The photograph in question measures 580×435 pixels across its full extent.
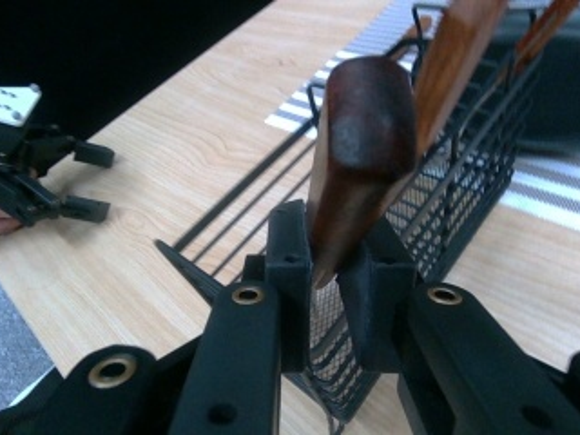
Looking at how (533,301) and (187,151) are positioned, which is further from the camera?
(187,151)

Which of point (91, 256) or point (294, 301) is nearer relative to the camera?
point (294, 301)

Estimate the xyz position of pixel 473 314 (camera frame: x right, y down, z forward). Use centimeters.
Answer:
(3.1, 1.6, 6.7)

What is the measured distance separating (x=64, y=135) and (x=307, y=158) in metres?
0.265

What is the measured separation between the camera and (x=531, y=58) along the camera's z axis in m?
0.198

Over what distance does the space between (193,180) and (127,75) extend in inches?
21.39

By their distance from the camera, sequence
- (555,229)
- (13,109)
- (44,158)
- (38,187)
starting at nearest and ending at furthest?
1. (555,229)
2. (13,109)
3. (38,187)
4. (44,158)

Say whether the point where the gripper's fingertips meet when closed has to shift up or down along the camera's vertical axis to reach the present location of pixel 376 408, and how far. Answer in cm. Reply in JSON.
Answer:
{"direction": "down", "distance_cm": 10.5}

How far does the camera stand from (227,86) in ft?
1.669

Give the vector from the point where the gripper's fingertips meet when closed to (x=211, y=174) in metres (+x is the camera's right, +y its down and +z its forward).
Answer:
(-0.087, -0.050, 0.288)

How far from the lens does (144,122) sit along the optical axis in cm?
49.9

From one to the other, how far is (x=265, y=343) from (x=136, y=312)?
0.936 feet

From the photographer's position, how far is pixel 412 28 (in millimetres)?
477

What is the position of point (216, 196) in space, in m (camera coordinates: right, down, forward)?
(-0.070, -0.020, 0.377)

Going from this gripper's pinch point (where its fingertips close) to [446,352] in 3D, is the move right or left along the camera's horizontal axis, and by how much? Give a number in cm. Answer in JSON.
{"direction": "right", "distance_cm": 1.6}

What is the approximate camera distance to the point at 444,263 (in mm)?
238

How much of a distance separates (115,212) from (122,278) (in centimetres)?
8.8

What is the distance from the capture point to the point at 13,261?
386 millimetres

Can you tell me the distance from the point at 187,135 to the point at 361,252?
41.0 cm

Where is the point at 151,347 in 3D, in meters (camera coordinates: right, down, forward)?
(-0.103, 0.096, 0.291)

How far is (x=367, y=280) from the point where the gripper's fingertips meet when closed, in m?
0.035

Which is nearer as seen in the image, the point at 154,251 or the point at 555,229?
the point at 555,229

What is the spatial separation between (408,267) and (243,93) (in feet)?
1.473

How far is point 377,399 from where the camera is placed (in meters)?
0.232

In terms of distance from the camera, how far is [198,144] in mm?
440

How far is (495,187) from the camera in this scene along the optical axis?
0.872 feet

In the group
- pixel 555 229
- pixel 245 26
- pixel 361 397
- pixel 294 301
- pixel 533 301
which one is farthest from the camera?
pixel 245 26
